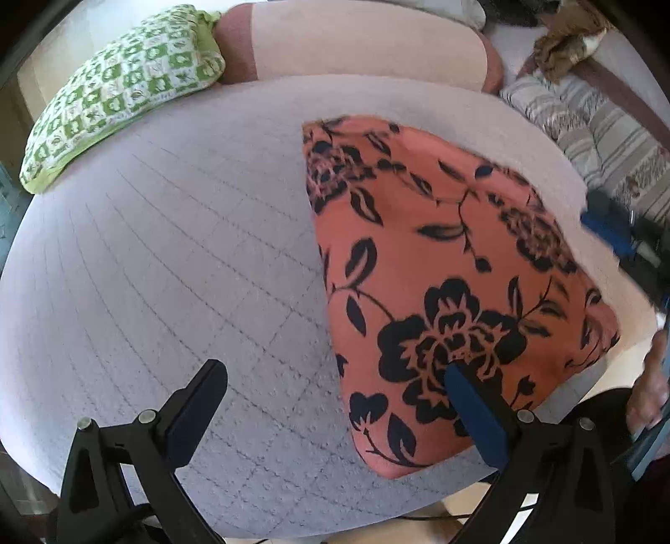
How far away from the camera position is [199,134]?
11.21 inches

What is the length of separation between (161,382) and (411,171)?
0.247 m

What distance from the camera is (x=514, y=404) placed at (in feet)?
0.326

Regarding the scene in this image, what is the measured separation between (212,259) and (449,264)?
176 millimetres

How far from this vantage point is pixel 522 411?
0.214 feet

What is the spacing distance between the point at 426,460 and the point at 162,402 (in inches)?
6.67

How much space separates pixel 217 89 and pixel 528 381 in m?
0.647

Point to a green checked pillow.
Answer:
(122, 92)

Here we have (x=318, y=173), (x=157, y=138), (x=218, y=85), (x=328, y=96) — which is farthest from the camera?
(x=218, y=85)

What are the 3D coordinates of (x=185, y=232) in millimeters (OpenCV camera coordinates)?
(-137, -50, 205)

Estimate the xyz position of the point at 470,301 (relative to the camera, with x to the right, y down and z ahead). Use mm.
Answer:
(75, 8, 128)

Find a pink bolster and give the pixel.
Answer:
(364,42)

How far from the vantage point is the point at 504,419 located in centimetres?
6.4

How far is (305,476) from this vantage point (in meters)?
0.130

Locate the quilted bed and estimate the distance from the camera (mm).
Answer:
(167, 271), 185 mm

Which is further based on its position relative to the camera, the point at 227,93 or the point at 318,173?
the point at 227,93

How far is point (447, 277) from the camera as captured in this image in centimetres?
13.3

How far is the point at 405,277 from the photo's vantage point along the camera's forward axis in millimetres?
132

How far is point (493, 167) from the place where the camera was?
0.190 meters

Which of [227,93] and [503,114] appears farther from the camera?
[503,114]
